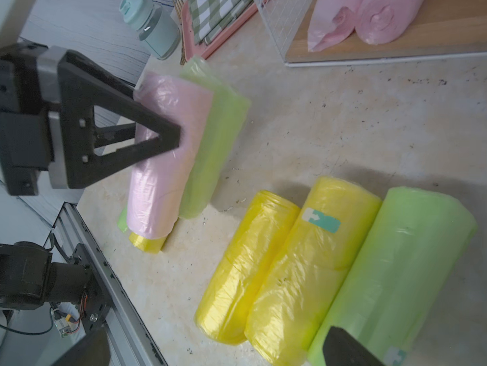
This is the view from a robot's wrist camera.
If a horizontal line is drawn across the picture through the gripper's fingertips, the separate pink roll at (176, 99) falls above it.
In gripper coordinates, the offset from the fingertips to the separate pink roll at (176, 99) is 30 millimetres to the left, 78 millimetres up and 105 millimetres forward.
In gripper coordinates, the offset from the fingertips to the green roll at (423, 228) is 118 millimetres to the right, 17 millimetres up and 50 millimetres forward.
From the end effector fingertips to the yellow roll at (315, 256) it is 97 millimetres.
